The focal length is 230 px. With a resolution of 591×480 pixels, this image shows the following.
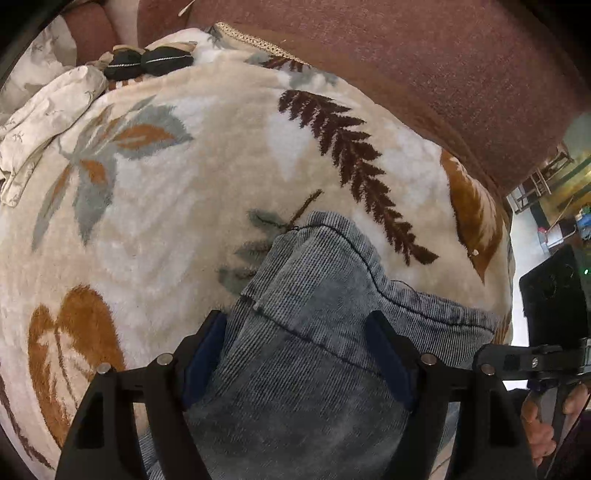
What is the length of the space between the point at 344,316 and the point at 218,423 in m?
0.080

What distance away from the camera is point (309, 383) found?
87 mm

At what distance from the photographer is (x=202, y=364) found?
7.3 cm

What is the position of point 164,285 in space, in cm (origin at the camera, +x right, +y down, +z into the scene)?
(-7.2, 1.8, 11.0)

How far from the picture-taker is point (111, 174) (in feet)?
0.386

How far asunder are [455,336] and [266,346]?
12.3 cm

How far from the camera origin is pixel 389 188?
0.573ft

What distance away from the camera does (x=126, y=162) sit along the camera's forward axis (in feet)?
0.407

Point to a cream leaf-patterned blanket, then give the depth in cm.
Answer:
(177, 184), 13.1 cm

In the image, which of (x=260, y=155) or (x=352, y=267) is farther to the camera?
(x=260, y=155)

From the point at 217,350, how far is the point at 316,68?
30.8 centimetres

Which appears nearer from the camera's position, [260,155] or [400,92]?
[260,155]

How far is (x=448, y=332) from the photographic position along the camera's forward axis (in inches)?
4.63

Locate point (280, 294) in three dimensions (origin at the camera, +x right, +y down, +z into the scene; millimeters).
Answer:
(-6, 17, 93)

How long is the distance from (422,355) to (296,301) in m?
0.056

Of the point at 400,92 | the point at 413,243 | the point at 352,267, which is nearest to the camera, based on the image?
the point at 352,267

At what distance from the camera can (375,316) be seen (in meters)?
0.098

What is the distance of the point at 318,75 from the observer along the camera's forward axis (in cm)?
19.8
